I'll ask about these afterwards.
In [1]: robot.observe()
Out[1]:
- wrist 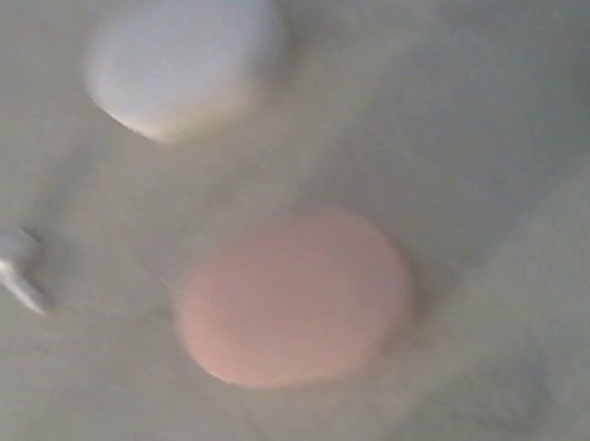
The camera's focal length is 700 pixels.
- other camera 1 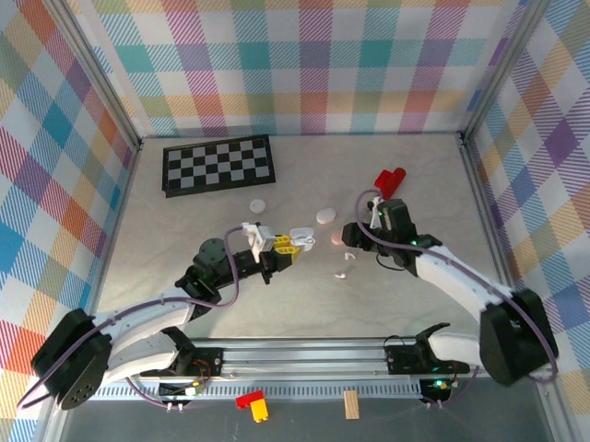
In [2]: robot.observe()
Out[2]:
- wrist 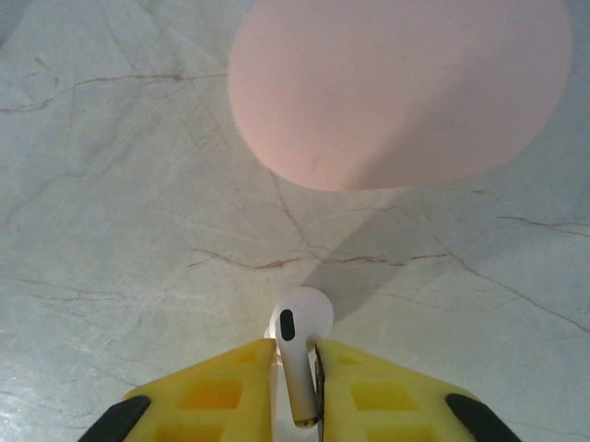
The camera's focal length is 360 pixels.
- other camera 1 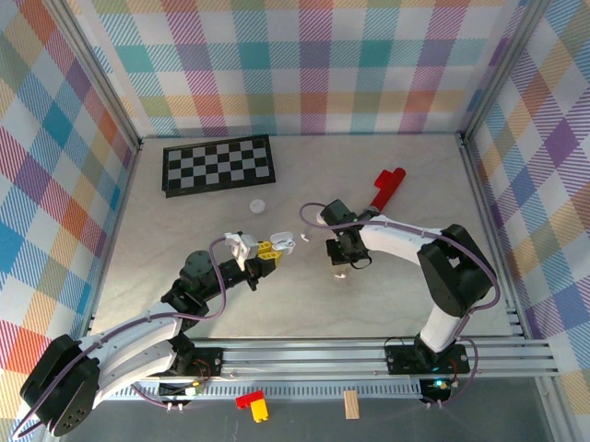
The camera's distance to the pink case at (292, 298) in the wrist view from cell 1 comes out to 0.17 meters.
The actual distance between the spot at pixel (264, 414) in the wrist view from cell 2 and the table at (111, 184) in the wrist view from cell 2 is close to 0.07 meters.
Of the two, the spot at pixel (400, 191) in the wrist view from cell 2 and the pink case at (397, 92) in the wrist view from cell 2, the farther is the spot at pixel (400, 191) in the wrist view from cell 2.
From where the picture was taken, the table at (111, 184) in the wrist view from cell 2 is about 0.10 meters away.
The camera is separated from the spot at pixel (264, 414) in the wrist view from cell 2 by 0.06 meters.
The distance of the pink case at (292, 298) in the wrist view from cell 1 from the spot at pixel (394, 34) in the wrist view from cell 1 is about 0.08 meters.
